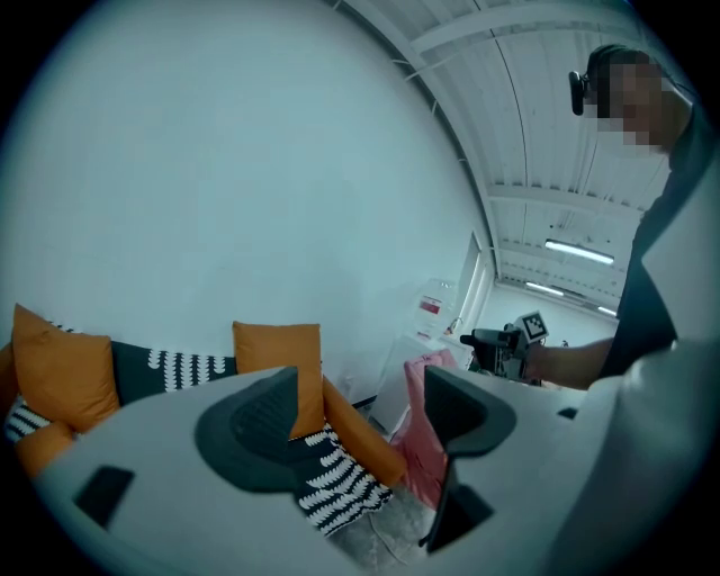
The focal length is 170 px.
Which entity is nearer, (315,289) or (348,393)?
(315,289)

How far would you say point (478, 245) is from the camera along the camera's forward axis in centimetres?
287.6

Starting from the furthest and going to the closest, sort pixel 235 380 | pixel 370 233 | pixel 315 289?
pixel 370 233 → pixel 315 289 → pixel 235 380

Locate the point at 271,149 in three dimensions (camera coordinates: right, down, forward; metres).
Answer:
(-0.339, -0.529, 0.501)

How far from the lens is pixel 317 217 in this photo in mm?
710

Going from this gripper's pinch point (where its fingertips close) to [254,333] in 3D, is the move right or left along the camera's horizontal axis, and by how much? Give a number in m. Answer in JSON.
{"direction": "left", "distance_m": 0.417}

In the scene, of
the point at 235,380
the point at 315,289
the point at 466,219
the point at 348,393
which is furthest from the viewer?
the point at 466,219

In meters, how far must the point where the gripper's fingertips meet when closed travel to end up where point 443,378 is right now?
0.052

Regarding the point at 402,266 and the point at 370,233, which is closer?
the point at 370,233

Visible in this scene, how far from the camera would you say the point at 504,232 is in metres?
2.746

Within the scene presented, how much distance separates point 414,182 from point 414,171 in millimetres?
84

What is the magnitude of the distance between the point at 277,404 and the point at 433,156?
171.8 centimetres

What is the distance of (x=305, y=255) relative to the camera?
0.721 m

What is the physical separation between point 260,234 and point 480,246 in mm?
3723

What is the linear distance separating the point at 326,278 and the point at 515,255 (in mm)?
5013

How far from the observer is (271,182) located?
0.546 metres

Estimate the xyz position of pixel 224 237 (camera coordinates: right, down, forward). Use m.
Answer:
(-0.478, -0.173, 0.494)

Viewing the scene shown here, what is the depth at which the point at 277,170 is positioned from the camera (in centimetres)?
54.4

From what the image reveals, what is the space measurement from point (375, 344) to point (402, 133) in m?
1.506

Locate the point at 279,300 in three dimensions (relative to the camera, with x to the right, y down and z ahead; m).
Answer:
(-0.347, 0.061, 0.689)

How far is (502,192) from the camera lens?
5.363 feet

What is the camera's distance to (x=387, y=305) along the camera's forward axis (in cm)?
120.2

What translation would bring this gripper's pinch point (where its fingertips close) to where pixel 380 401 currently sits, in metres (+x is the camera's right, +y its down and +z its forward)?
(0.168, 0.932, 1.188)

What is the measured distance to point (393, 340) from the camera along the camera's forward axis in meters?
1.384

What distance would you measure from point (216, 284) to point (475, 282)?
421.2cm

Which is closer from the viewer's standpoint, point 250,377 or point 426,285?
point 250,377

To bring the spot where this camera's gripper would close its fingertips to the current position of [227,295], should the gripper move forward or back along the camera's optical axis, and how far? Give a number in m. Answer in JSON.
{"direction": "forward", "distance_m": 0.434}
